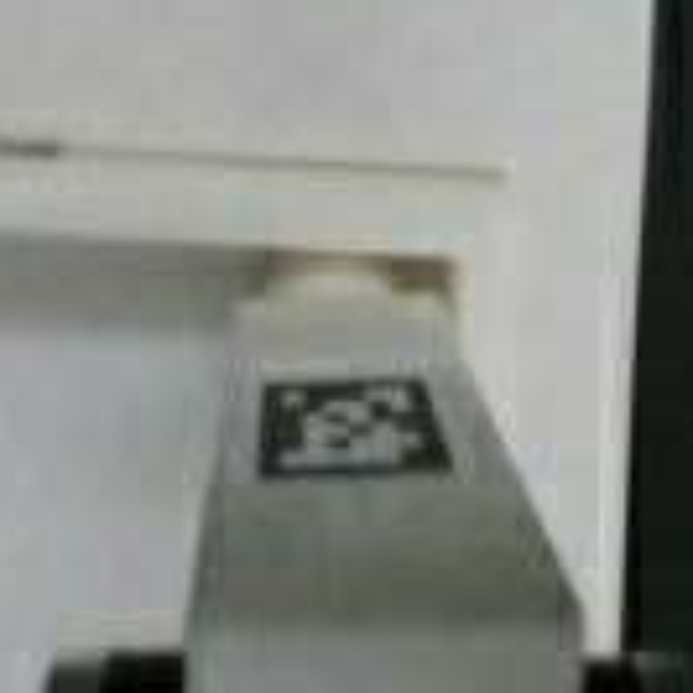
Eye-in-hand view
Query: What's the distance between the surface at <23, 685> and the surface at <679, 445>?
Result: about 13.3 centimetres
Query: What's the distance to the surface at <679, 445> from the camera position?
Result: about 16.3 centimetres
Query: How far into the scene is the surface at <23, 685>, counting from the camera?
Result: about 16.9 centimetres
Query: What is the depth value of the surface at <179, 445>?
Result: about 16.1 centimetres
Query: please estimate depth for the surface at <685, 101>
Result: about 15.3 centimetres
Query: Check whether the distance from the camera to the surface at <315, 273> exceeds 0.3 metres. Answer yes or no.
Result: no
